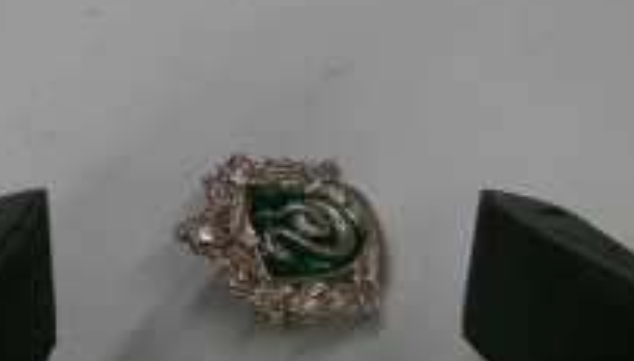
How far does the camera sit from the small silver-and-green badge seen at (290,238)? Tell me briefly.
120 millimetres or so.
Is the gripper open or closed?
Open
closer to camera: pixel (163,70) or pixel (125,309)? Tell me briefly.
Pixel (125,309), I think.
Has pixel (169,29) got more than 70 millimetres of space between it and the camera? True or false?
True
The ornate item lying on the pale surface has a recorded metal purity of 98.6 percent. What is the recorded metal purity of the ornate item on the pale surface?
The recorded metal purity of the ornate item is 98.6 percent.
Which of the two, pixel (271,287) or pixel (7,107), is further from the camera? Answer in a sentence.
Pixel (7,107) is deeper.
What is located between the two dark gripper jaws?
An ornate metallic badge
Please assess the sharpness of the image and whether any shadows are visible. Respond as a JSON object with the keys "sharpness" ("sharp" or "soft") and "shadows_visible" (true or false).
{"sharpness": "soft", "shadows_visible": true}
